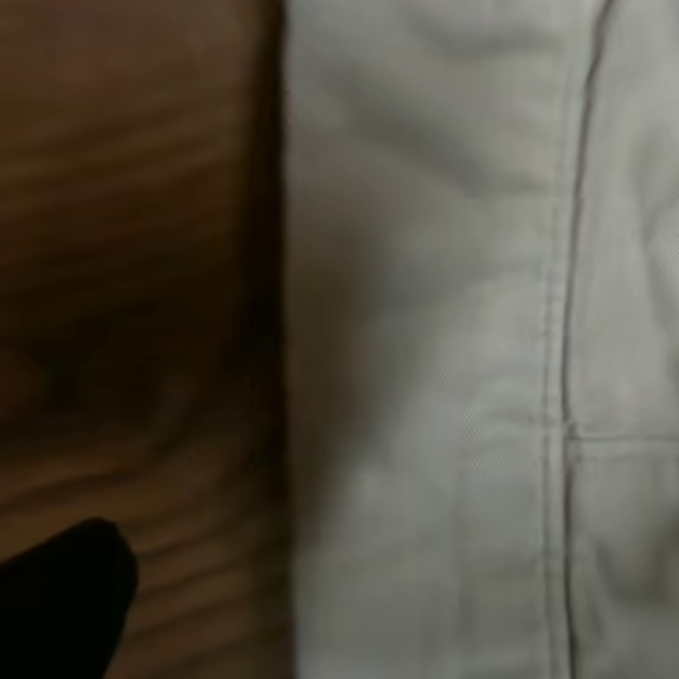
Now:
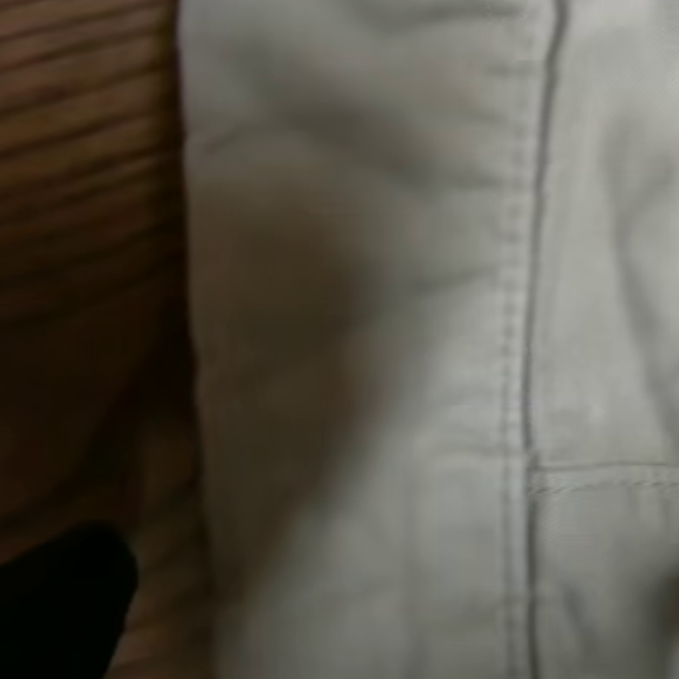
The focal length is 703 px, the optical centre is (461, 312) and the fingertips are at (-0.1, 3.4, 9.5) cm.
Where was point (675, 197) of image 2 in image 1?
out of view
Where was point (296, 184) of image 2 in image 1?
[368, 193]
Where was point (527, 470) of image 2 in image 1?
[564, 440]
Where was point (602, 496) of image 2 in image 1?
[630, 465]
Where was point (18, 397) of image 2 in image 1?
[128, 370]
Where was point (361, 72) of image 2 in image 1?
[428, 96]
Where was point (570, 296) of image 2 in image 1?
[602, 286]
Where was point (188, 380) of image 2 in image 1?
[270, 357]
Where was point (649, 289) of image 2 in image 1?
[673, 282]
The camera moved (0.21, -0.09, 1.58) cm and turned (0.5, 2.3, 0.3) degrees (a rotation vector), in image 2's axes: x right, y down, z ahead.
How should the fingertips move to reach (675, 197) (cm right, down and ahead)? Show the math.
Same point in image 1: out of view, so can't triangulate
Depth by eye ≈ 9.9 cm
Right of the camera = (x - centre x) * depth / focal length = (675 - 461) * 9.9 / 703 = 3.0 cm
Down from the camera = (y - centre y) * depth / focal length = (197 - 312) * 9.9 / 703 = -1.6 cm
Offset = (right, down, depth) - fingertips = (3.0, -1.6, 9.9) - (-0.1, 3.4, 9.5) = (3.1, -5.0, 0.4) cm
If I closed now, would that point be between the fingertips? no
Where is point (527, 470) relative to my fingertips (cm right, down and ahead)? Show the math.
Same point in image 1: (564, 440)
Lens distortion: small
Corrected for the turn = (564, 440) rotated by (-0.5, -2.3, -0.3) degrees = (536, 445)
Parallax in y = 445 - 470 = -25 px
Pixels from centre = 445 - 312 = 133 px
Depth = (focal length * move down - pixels from centre * move ahead) / parallax = (703 * (-0.09) - 133 * 1.58) / (-25) = (-63.27 - 210.14) / (-25) = -273.41 / (-25) = 10.9 cm
Right of the camera = (x - centre x) * depth / focal length = (527 - 461) * 10.9 / 703 = 1.0 cm
Down from the camera = (y - centre y) * depth / focal length = (470 - 312) * 10.9 / 703 = 2.4 cm
Offset = (right, down, depth) - fingertips = (1.0, 2.4, 10.9) - (-0.1, 3.4, 9.5) = (1.1, -1.0, 1.4) cm
If I closed now, would that point be between the fingertips? no
